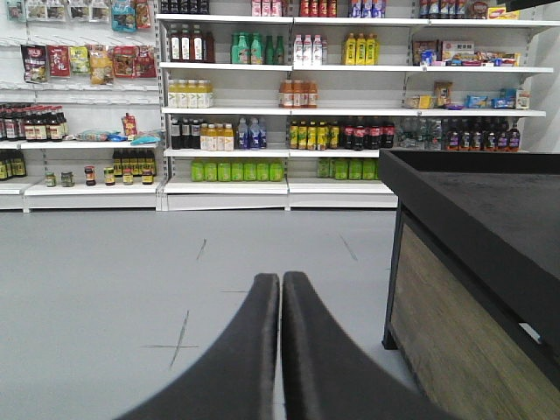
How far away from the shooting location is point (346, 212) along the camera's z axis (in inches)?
120.79

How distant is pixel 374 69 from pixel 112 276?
2.052 meters

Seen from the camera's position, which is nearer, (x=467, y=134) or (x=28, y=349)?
(x=28, y=349)

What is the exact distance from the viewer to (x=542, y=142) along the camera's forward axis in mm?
3213

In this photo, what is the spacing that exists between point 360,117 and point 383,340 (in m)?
1.913

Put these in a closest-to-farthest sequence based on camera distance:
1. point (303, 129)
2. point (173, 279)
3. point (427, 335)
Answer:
point (427, 335) < point (173, 279) < point (303, 129)

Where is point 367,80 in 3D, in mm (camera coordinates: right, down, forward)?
(658, -853, 3185)

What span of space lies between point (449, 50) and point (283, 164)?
4.687 feet

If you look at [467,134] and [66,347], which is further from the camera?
[467,134]

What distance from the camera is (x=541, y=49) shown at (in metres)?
3.210

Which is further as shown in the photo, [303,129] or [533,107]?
[533,107]

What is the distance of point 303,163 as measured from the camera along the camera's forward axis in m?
3.367

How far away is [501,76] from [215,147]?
2171 millimetres

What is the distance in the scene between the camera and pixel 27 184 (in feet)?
10.079

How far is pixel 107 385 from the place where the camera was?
139.9cm

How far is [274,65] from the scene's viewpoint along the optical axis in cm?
286.7

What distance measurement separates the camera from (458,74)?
3.202 meters

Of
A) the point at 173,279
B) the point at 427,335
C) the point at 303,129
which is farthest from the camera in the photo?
the point at 303,129

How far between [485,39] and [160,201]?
2581 mm

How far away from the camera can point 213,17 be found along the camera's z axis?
2779 millimetres

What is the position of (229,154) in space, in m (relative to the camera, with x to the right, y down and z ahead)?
(-0.330, -0.293, 2.983)

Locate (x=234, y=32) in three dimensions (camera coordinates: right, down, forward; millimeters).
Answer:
(-302, -1146, 3030)

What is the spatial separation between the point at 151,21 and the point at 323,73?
124.5 cm
